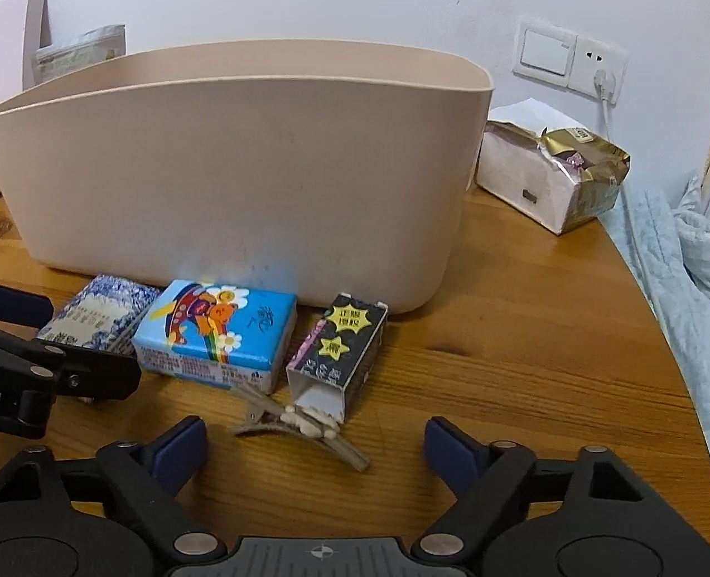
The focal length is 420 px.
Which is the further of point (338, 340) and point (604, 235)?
point (604, 235)

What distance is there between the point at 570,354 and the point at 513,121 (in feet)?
0.705

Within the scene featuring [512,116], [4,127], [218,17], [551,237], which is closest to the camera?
[4,127]

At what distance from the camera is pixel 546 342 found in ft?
0.693

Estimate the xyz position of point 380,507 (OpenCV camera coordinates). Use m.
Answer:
(0.010, 0.079, 0.136)

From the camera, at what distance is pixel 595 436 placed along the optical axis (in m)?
0.164

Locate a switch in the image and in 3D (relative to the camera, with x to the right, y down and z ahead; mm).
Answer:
(549,55), at (282, -339, 484)

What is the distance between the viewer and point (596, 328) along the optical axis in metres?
0.225

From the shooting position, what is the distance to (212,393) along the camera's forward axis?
0.557 ft

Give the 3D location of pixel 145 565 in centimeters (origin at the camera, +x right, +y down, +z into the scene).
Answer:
(-2.9, 3.9, 4.4)

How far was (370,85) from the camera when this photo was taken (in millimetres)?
129

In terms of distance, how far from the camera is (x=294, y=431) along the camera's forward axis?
14.9cm

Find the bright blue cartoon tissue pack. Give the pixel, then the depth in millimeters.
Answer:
[217, 334], 168 millimeters

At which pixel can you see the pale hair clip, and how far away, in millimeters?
[303,428], 145 millimeters

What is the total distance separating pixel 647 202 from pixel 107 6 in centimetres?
84.9

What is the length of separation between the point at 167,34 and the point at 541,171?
587mm

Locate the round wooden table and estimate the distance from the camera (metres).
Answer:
[521, 359], 0.200 metres

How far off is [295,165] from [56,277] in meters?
0.194

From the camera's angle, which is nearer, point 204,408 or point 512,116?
point 204,408

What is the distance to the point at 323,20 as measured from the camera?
1.666 ft

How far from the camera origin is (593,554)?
47 millimetres
